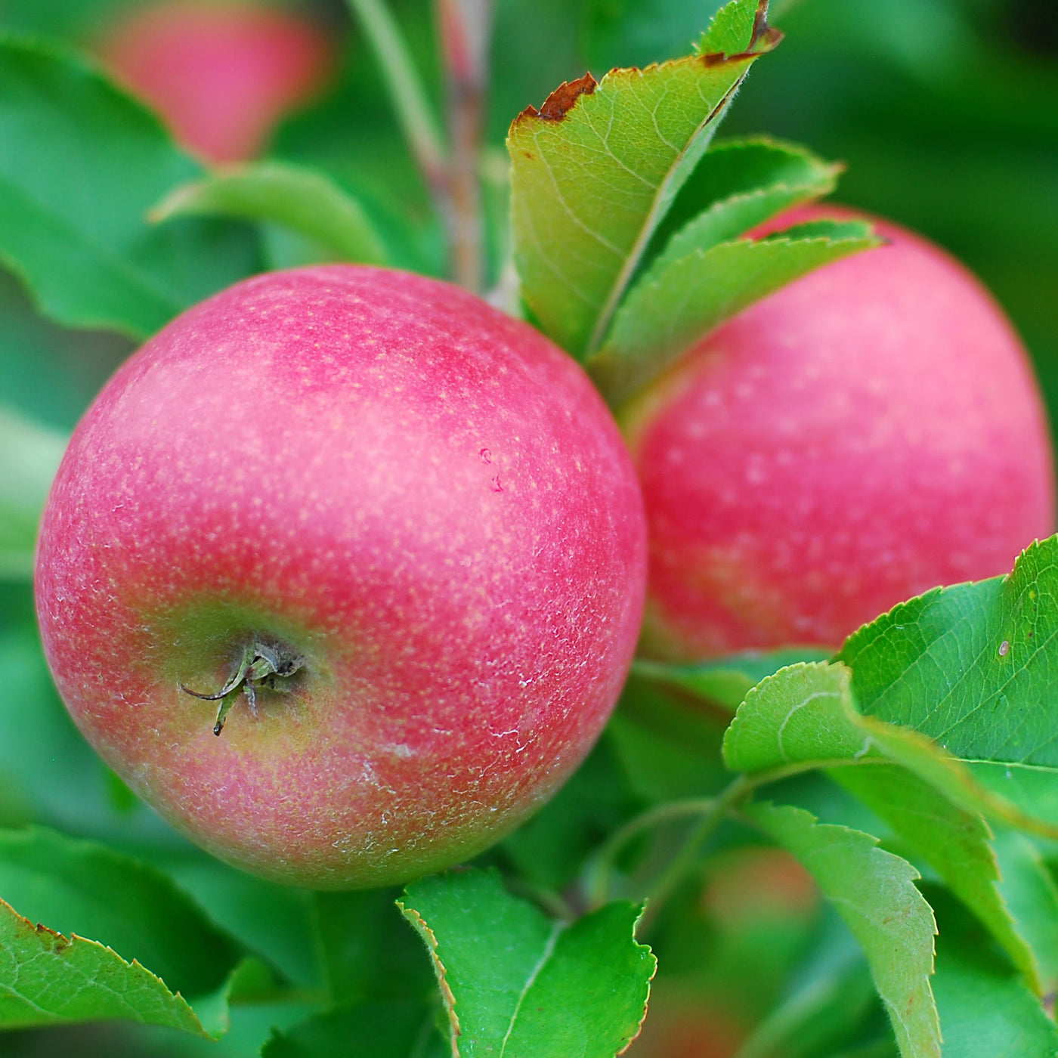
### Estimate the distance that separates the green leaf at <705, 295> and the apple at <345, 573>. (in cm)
It comes to 7.3 cm.

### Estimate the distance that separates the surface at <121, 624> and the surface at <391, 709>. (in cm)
It comes to 3.3 cm.

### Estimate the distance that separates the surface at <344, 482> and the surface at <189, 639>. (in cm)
It comes to 2.8 cm.

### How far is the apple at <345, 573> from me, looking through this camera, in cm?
19.1 cm from the camera.

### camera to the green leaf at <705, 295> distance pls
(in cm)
About 23.6 cm.

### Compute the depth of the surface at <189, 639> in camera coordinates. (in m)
Depth: 0.202 m.

